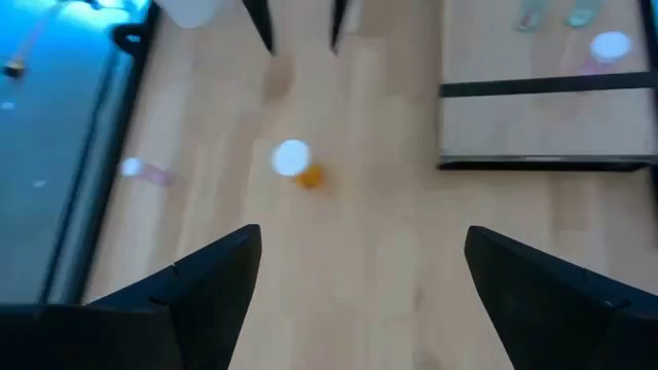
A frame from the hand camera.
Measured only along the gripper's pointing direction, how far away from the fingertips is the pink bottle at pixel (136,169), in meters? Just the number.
0.338

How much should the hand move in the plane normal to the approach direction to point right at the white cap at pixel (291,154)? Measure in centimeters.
5.9 left, 4.1 down

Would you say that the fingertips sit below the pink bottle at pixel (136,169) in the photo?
yes

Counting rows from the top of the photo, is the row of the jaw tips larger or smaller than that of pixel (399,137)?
larger

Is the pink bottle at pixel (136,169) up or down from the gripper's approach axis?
down

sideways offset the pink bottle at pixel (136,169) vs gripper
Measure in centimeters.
28.0 left

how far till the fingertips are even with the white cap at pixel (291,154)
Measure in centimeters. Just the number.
28.3

